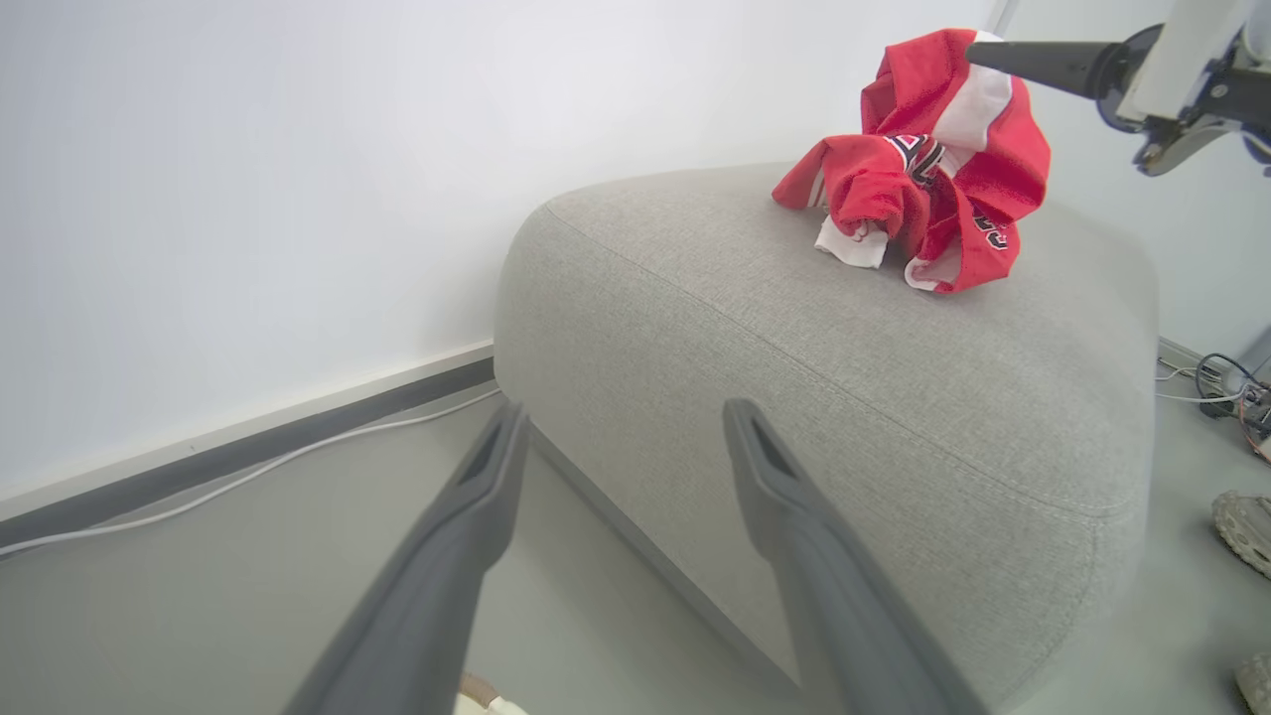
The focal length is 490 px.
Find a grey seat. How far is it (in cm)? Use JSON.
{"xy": [793, 329], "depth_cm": 33.8}
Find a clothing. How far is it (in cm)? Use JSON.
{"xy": [933, 169], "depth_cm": 35.7}
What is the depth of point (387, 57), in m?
0.445
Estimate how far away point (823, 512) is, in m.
0.078
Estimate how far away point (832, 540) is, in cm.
7.3
